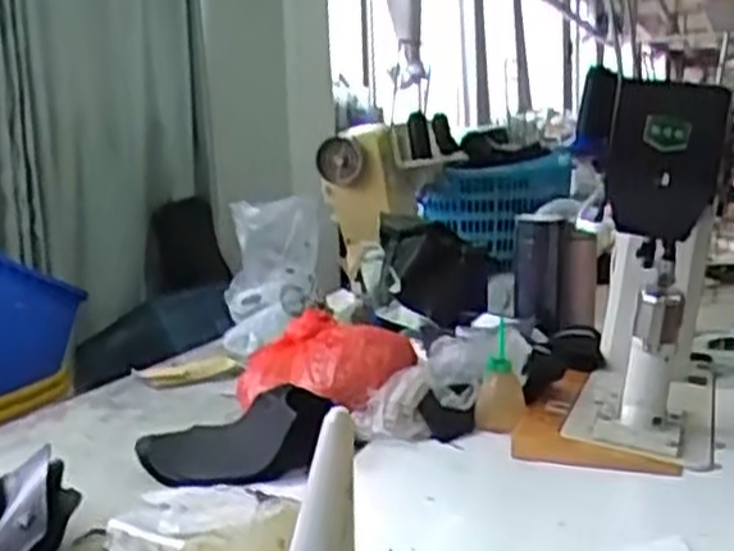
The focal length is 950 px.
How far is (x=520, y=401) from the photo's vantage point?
1.21 meters

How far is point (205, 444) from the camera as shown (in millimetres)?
1173

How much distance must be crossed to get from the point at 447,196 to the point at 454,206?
0.303ft

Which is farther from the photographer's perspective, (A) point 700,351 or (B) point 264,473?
(A) point 700,351

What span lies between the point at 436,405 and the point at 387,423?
82 mm

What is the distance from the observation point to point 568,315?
6.553 feet

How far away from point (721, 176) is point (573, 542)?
455 mm

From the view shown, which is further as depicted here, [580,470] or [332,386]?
[332,386]

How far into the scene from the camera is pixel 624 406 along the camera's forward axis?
114.4 cm

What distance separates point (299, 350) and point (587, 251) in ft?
2.23

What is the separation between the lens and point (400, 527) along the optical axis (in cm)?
111.6

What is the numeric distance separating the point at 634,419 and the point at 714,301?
101.0cm

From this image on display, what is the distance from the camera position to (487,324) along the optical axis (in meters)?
1.43

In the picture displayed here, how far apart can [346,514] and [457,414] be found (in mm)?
636

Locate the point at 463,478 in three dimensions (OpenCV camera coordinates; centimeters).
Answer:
(11.1, 23.4, 108.8)

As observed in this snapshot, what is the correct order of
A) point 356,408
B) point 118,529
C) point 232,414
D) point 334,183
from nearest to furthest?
point 118,529
point 356,408
point 232,414
point 334,183

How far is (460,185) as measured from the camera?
94.64 inches

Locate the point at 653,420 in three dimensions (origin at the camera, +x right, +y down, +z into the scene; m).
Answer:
(0.347, 0.176, 1.137)

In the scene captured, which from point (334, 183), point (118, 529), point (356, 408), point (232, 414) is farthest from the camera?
point (334, 183)

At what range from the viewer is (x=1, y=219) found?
109.18 inches

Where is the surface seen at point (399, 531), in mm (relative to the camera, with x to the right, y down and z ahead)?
(38, 302, 1117)

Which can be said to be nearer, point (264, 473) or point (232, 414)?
point (264, 473)

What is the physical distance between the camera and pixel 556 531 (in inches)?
42.68
